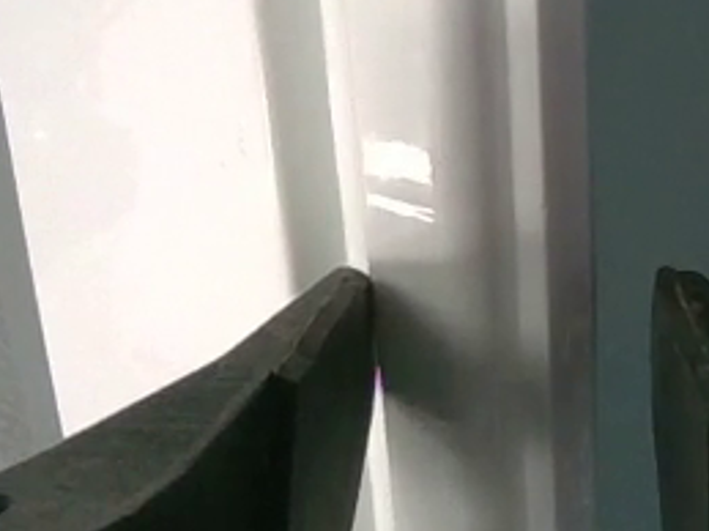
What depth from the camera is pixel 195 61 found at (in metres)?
0.151

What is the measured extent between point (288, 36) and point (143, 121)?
3.1cm

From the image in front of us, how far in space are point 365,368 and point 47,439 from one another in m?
0.086

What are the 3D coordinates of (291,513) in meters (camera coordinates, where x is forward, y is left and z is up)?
(0.111, 0.005, -0.022)

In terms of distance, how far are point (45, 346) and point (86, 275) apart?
0.022 meters

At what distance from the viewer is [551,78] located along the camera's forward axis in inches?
4.92

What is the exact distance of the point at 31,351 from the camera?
0.207 metres

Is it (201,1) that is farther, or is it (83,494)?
(201,1)

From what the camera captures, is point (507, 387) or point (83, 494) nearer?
point (83, 494)

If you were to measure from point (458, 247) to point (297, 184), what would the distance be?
2.5cm

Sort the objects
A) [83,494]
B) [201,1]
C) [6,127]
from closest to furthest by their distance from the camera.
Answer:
1. [83,494]
2. [201,1]
3. [6,127]

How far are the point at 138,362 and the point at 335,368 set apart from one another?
63 millimetres

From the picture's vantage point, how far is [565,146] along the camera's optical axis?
129mm

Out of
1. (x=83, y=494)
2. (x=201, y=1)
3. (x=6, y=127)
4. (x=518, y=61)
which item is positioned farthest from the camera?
(x=6, y=127)

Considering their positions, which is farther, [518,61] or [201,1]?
[201,1]

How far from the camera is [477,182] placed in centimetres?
13.0

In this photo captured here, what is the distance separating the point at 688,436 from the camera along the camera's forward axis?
11.4 cm

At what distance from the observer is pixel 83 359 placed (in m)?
0.197

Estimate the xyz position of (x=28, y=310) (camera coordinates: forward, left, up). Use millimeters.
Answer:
(203, 51, -7)

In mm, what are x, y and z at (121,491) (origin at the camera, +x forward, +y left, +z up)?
(83, 15, -15)

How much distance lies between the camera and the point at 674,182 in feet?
0.687

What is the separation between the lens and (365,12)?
5.07 inches

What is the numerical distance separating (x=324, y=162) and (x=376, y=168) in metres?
0.012
